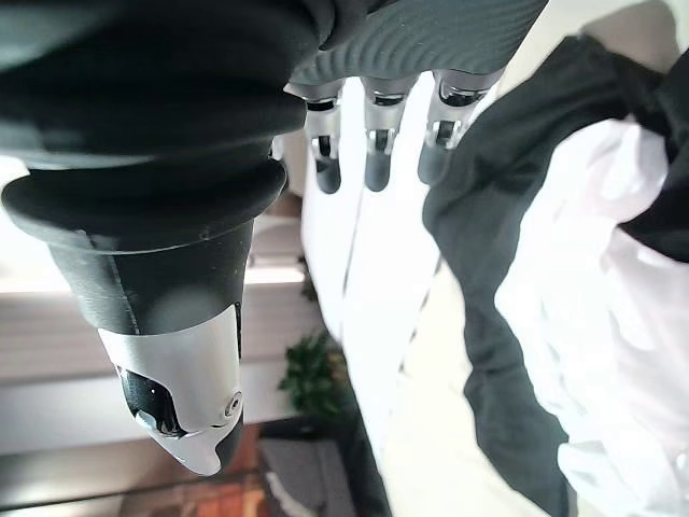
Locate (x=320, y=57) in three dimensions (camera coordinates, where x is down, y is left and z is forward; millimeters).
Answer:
(-57, 3, 89)

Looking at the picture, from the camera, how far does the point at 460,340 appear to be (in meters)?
0.522

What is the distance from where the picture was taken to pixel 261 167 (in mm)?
67

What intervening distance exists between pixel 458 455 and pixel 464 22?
624 mm

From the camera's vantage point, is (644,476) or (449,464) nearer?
(644,476)

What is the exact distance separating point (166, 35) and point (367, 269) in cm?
81.9

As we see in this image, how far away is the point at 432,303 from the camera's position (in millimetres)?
586

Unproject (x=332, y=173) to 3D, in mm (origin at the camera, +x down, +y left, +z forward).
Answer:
(-49, -1, 164)

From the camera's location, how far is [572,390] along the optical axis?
28.2 centimetres

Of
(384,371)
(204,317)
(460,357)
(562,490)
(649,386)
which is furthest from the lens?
(384,371)

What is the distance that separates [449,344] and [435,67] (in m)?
0.514

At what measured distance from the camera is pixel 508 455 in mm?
444

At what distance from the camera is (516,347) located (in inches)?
16.52

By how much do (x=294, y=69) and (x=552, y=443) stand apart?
1.572ft

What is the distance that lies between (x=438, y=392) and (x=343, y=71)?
59.7cm

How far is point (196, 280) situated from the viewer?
0.062 metres

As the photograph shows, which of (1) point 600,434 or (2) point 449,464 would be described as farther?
(2) point 449,464

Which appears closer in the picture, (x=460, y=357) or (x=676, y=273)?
(x=676, y=273)

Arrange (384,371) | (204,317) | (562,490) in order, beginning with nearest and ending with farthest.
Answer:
(204,317)
(562,490)
(384,371)

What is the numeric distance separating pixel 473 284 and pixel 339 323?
645 millimetres

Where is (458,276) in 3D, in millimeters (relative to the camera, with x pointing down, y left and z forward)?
(3, -194, 514)

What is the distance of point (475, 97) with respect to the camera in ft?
0.389

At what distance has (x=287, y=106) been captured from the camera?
64mm
